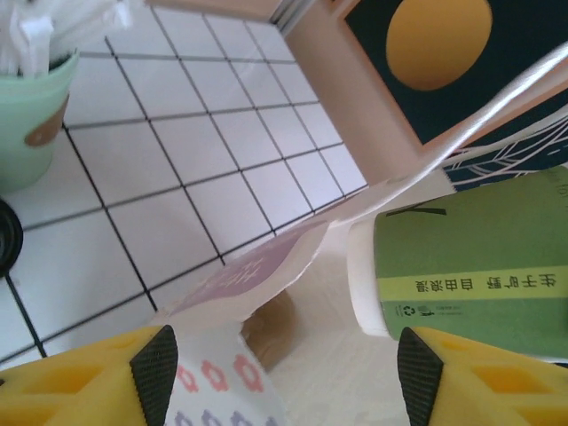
<question>If the gripper moved left, as seen from its wrist camera, would that carry it toward the black round lid at (14, 228)?</question>
<answer>yes</answer>
<question>A vertical line starts at the photo's centre and slides sideways. To reach a side edge without ever crossing the pale green cup at (32, 102), which way should it slide, left or right?</question>
<answer>right</answer>
<question>Pushing the pale green cup at (32, 102) from its right side in the image, would it travel toward the middle or the edge of the photo?</question>
<answer>the edge</answer>
<question>If the photo were mistakenly rotated 180 degrees and then flipped top-to-bottom, which side of centre would the black round lid at (14, 228) be on, left or right?</question>
<answer>right</answer>
